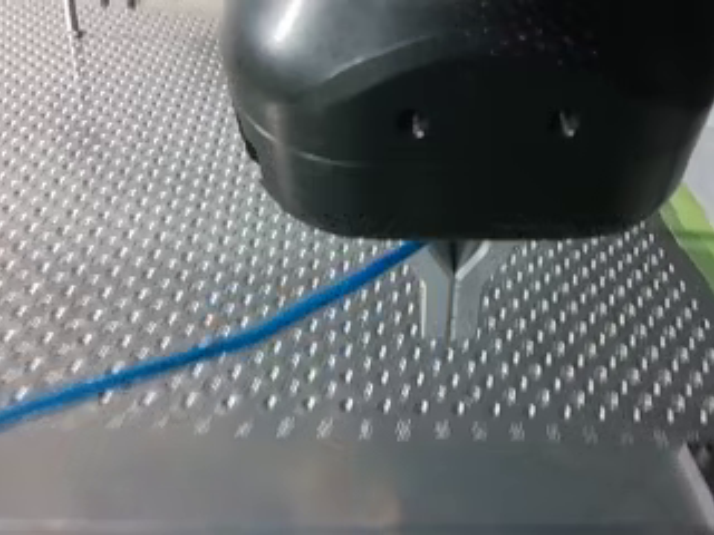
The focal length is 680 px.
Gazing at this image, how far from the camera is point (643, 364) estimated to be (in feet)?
1.318

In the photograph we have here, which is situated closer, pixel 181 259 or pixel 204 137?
pixel 181 259

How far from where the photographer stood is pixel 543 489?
1.053 feet

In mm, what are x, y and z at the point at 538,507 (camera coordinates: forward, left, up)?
(313, -86, -113)

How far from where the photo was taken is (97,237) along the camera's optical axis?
449 millimetres

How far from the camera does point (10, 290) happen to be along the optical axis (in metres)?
0.401

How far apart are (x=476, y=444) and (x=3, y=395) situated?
23.3 cm

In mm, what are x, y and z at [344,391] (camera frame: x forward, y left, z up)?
(361, 7, -66)

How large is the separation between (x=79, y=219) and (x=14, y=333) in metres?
0.113

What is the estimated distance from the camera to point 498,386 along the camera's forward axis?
0.374 metres

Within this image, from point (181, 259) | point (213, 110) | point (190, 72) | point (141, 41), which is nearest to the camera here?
point (181, 259)

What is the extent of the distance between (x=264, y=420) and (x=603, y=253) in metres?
0.290

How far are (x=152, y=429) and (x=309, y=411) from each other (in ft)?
0.246

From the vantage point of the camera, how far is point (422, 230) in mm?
96

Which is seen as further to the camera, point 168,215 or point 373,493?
point 168,215

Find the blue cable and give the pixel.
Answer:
(199,355)

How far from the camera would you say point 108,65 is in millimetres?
671

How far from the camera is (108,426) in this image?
1.081 ft
